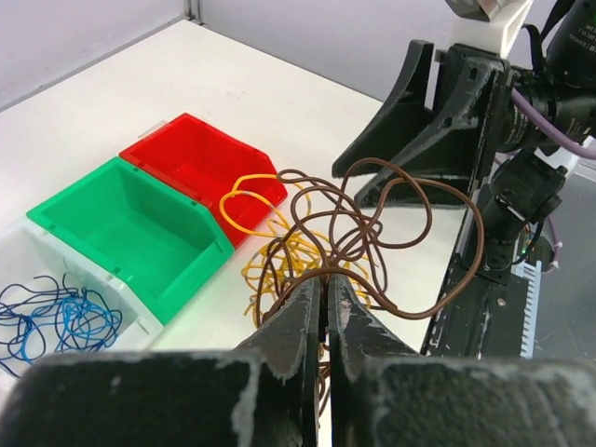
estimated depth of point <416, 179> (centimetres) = 26.7
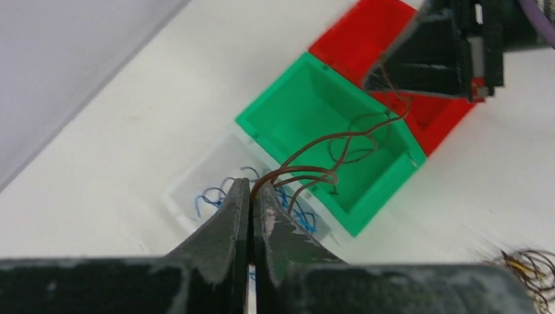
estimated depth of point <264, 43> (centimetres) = 57.0
